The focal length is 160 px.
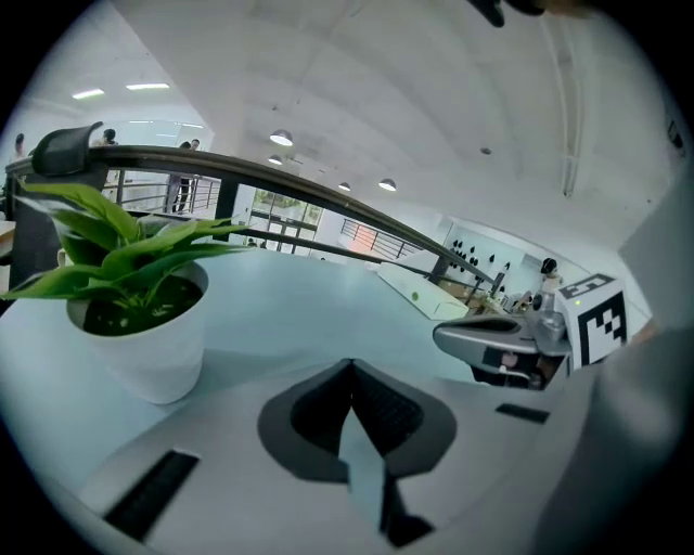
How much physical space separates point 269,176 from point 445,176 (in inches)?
205.28

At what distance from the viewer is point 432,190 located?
414.0 centimetres

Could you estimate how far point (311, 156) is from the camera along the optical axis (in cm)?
528.2

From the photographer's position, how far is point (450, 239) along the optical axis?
5.306 metres

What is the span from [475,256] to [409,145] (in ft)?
12.944

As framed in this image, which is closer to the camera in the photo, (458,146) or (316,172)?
(458,146)

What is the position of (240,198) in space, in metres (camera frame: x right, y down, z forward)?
(-4.277, -3.220, 5.554)

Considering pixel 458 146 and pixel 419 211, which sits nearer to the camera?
pixel 458 146

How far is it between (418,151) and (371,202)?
2.883 metres

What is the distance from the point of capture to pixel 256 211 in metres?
6.407

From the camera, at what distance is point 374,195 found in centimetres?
584.5

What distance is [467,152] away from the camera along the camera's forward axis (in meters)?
2.699

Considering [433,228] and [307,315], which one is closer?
[307,315]

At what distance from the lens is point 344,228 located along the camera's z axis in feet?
25.850

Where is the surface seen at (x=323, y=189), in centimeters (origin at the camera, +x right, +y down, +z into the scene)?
(-8.6, -33.9, 57.1)

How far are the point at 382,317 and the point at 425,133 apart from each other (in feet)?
14.794

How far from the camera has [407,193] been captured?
4821mm
